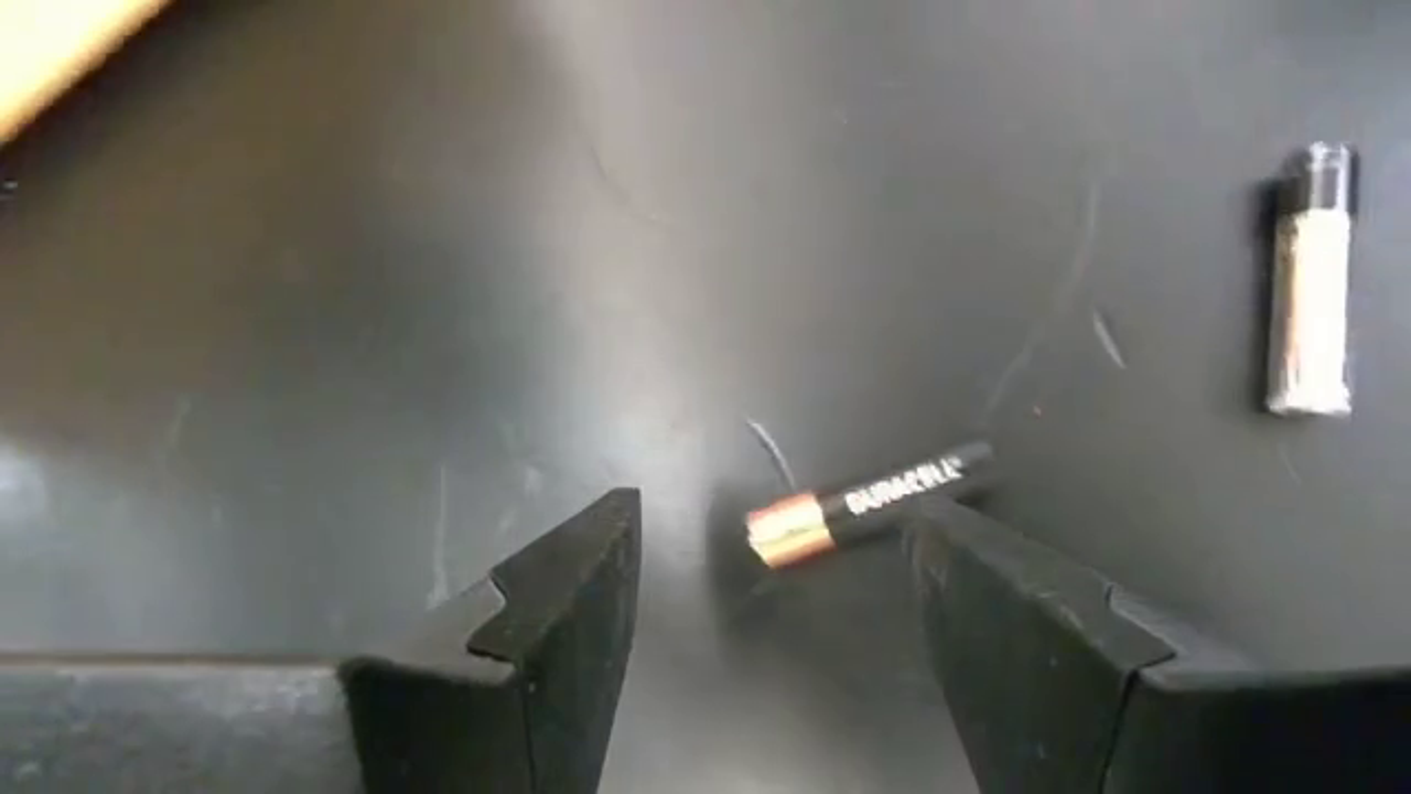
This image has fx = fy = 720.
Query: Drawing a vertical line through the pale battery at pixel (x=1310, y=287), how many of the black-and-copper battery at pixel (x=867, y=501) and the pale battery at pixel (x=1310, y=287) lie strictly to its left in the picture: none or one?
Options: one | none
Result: one
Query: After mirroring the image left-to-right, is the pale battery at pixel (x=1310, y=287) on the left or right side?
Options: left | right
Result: left
